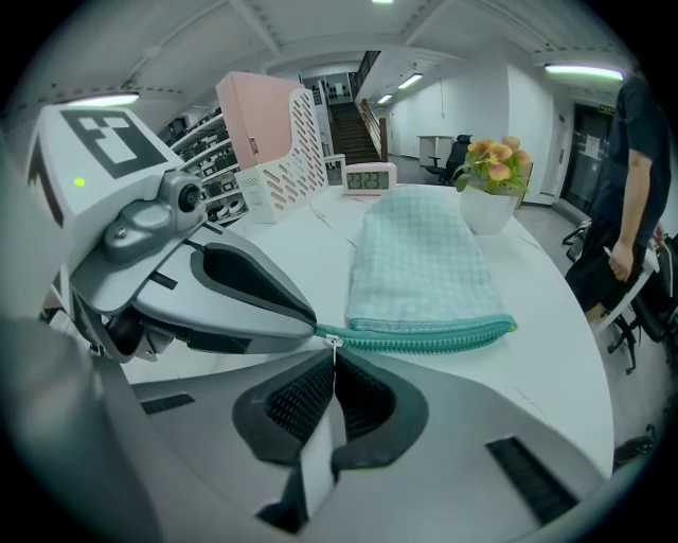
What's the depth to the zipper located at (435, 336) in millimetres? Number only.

95

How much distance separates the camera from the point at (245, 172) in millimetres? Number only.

271

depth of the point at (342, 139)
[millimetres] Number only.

3683

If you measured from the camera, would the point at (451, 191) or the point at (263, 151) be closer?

point at (263, 151)

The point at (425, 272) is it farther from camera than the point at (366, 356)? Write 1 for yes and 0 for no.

1

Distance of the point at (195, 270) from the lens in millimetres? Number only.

68

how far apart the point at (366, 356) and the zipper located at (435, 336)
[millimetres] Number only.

51

